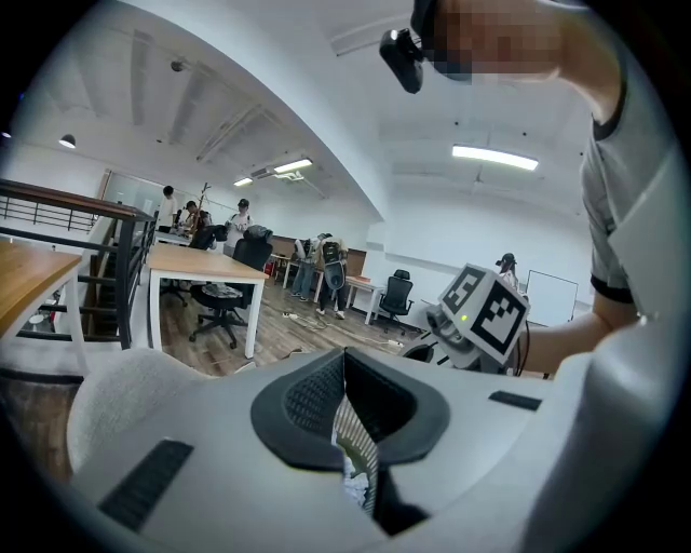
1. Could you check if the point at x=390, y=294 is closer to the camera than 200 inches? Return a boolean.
true
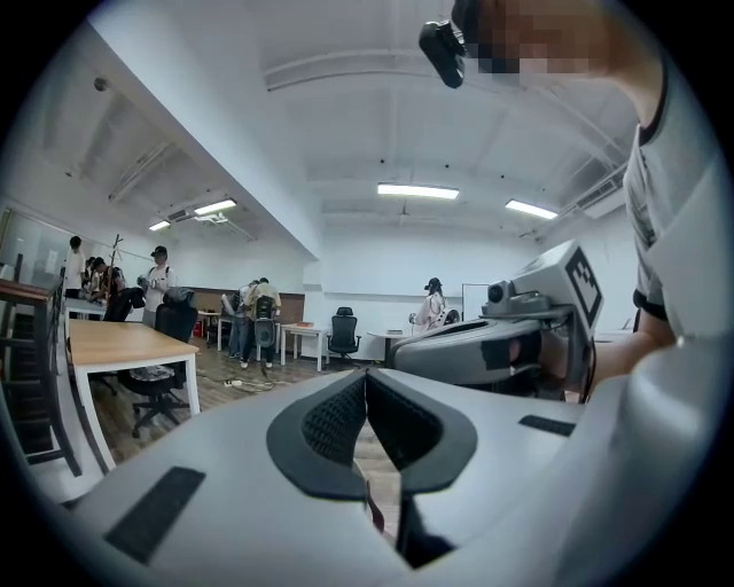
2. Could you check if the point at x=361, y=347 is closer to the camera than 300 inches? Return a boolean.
true
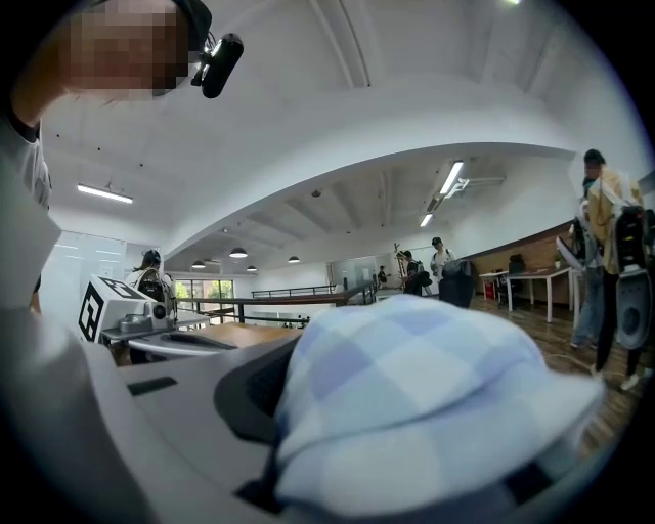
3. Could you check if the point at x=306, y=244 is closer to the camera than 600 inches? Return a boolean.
true
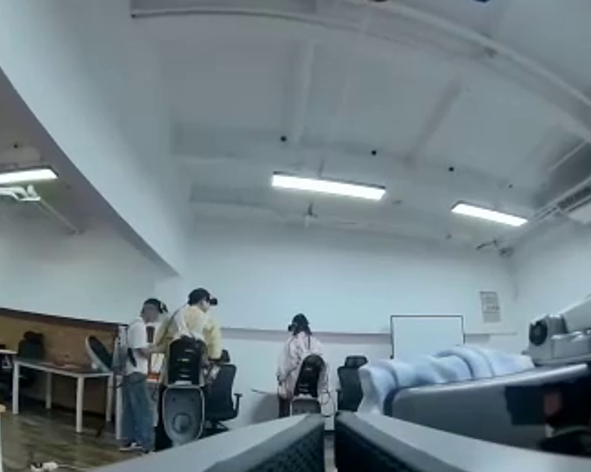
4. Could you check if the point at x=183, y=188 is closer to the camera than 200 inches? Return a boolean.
true
